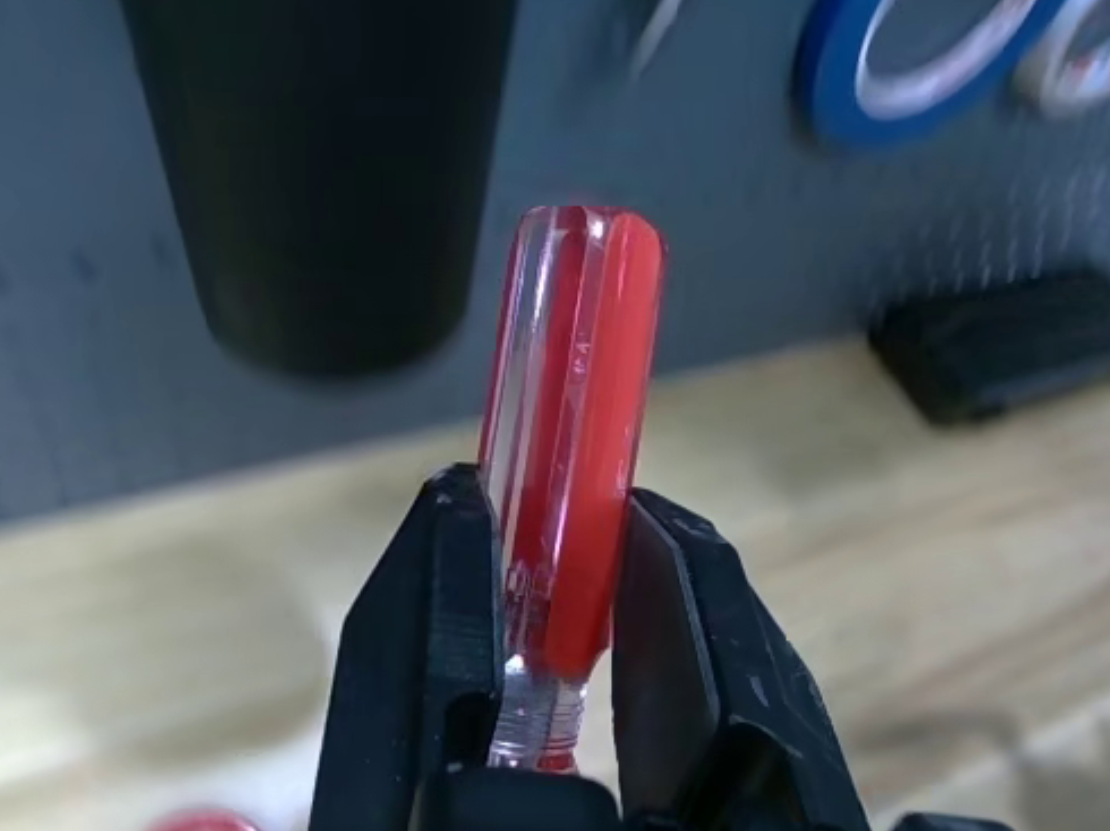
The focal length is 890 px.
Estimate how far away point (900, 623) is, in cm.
43.1
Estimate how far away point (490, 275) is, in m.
0.352
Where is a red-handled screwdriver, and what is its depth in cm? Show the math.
Position in the image: (567, 463)
Edges: (484, 475), (625, 497)
Span in pixels = sqrt((625 - 484)^2 + (497 - 475)^2) = 143 px
True span ≈ 2.0 cm
Depth = focal length * true span / span in pixels = 890 * 2.0 / 143 = 12.4 cm
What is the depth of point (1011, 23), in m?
0.332
